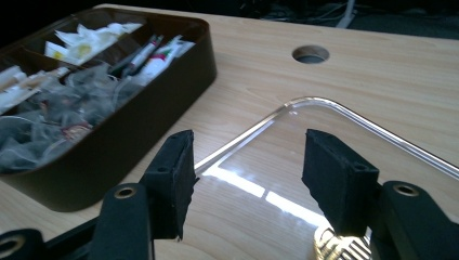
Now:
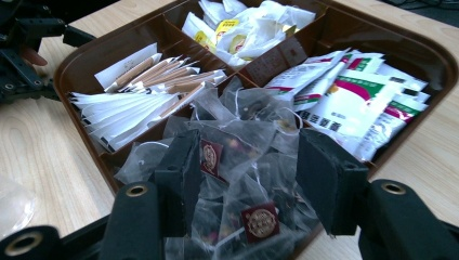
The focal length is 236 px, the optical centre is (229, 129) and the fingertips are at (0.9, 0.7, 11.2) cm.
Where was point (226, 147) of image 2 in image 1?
[57, 103]
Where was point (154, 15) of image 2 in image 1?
[13, 48]
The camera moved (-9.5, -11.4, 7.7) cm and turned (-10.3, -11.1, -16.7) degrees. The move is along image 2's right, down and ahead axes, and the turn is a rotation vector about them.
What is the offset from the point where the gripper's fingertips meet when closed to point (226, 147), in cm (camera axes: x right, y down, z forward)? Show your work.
Same point in image 1: (57, 103)
Lens distortion: small
Corrected for the turn = (57, 103) rotated by (10.3, 11.1, 16.7) degrees = (131, 24)
Parallax in y = 24 - 147 = -123 px
Pixels from centre = 24 - 129 = -105 px
Depth = (focal length * move down - pixels from centre * move ahead) / parallax = (236 * (-11.4) - (-105) * 7.7) / (-123) = (-2690.4 - (-808.5)) / (-123) = -1881.9 / (-123) = 15.3 cm
Right of the camera = (x - centre x) * depth / focal length = (226 - 229) * 15.3 / 236 = -0.2 cm
Down from the camera = (y - centre y) * depth / focal length = (147 - 129) * 15.3 / 236 = 1.2 cm
From the fingertips = (right, down, depth) - fingertips = (-0.2, 1.2, 15.3) - (0.9, 0.7, 11.2) = (-1.1, 0.5, 4.1) cm
Would the fingertips close on that exact spot? no
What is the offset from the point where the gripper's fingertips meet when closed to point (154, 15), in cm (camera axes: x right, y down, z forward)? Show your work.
Same point in image 1: (13, 48)
Lens distortion: small
Corrected for the turn = (13, 48) rotated by (10.3, 11.1, 16.7) degrees = (104, -40)
Parallax in y = -40 - 15 = -55 px
Pixels from centre = -40 - 129 = -169 px
Depth = (focal length * move down - pixels from centre * move ahead) / parallax = (236 * (-11.4) - (-169) * 7.7) / (-55) = (-2690.4 - (-1301.3)) / (-55) = -1389.1 / (-55) = 25.3 cm
Right of the camera = (x - centre x) * depth / focal length = (154 - 229) * 25.3 / 236 = -8.0 cm
Down from the camera = (y - centre y) * depth / focal length = (15 - 129) * 25.3 / 236 = -12.2 cm
From the fingertips = (right, down, depth) - fingertips = (-8.0, -12.2, 25.3) - (0.9, 0.7, 11.2) = (-8.9, -12.9, 14.1) cm
Would the fingertips close on that exact spot? no
